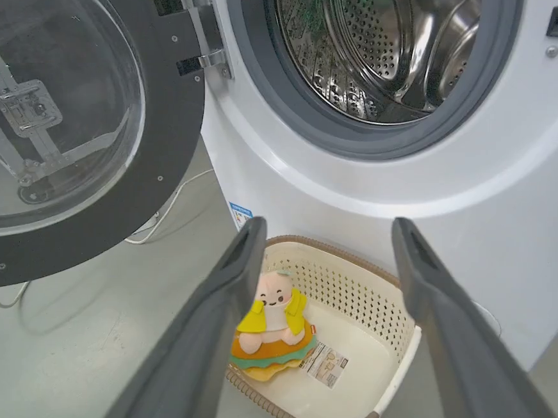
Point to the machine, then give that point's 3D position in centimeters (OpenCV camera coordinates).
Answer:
(520, 160), at (23.1, -4.7, 27.3)

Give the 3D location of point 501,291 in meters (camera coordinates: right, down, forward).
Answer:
(0.276, 0.104, 0.359)

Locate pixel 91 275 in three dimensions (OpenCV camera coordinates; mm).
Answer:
(-462, 165, 836)

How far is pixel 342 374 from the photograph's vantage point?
0.50 meters

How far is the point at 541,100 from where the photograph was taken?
24.1 centimetres

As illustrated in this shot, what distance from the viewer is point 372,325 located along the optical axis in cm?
52.4

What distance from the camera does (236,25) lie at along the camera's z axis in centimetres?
42.7

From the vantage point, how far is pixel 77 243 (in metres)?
0.47

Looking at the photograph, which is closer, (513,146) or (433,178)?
(513,146)

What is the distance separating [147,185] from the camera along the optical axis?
50.9cm

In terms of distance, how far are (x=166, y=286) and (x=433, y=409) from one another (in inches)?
23.15

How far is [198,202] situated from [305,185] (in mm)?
572

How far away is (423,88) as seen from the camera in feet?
2.15

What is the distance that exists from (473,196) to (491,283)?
12.6 cm

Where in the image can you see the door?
(168, 172)

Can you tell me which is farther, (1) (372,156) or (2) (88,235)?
(2) (88,235)

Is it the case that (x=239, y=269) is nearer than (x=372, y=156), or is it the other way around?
(x=239, y=269)

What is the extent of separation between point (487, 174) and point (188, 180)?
964mm

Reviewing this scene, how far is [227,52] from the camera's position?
0.46 meters
